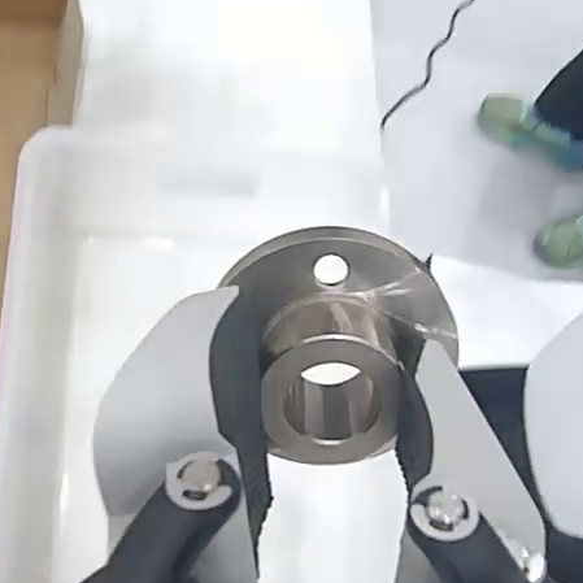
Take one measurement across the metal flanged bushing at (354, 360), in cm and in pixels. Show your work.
Actual size ≈ 5.1 cm
Edges: (317, 227), (380, 452)
Apparent size = √((380 - 317)² + (452 - 227)²) = 234 px
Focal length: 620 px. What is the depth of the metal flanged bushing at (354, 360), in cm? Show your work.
Depth = focal length · actual size / apparent size = 620 · 5.1 / 234 = 13.5 cm
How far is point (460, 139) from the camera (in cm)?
140.6
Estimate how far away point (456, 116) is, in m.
1.42
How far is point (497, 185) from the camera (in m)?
1.39
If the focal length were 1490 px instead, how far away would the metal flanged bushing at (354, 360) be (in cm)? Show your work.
Depth = focal length · actual size / apparent size = 1490 · 5.1 / 234 = 32.5 cm
